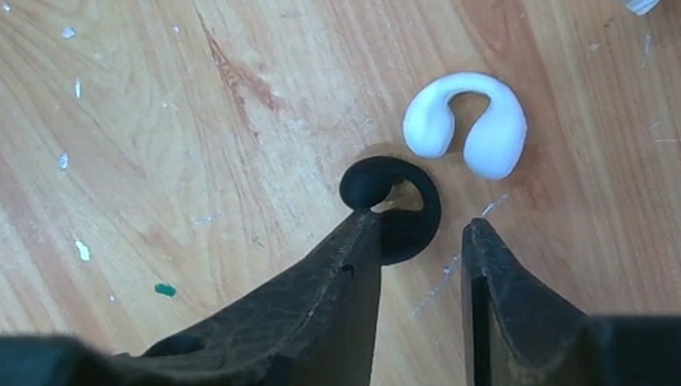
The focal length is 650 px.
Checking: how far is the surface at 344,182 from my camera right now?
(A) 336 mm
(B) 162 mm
(B) 162 mm
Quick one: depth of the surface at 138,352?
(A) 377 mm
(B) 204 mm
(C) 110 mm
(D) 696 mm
(B) 204 mm
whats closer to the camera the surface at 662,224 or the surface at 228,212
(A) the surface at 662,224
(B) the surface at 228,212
(A) the surface at 662,224
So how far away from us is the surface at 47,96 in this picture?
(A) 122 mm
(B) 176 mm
(B) 176 mm
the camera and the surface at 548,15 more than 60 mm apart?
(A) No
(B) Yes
(B) Yes
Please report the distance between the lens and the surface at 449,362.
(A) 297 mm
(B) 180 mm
(B) 180 mm
